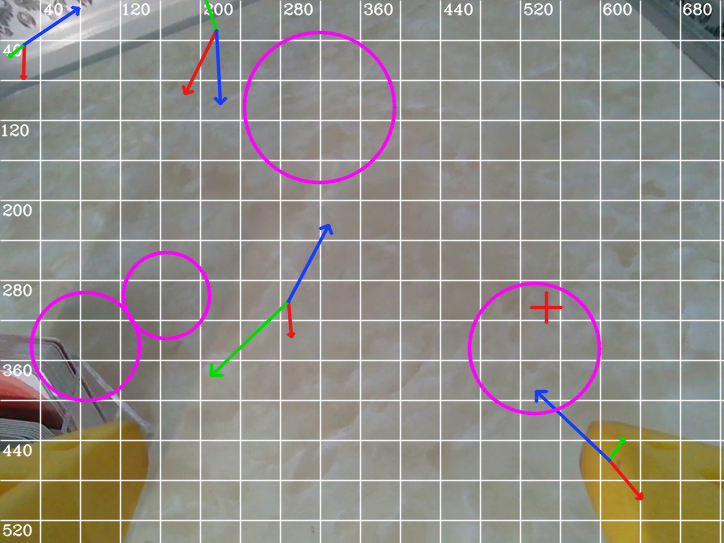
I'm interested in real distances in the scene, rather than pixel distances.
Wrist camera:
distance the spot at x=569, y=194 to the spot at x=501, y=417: 0.14 m.
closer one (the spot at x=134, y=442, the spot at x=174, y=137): The spot at x=134, y=442.
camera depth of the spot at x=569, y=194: 0.27 m.
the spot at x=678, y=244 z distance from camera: 0.24 m.
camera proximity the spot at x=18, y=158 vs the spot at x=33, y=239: The spot at x=33, y=239.
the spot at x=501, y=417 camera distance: 0.22 m.
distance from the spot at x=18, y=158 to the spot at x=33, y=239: 0.11 m.
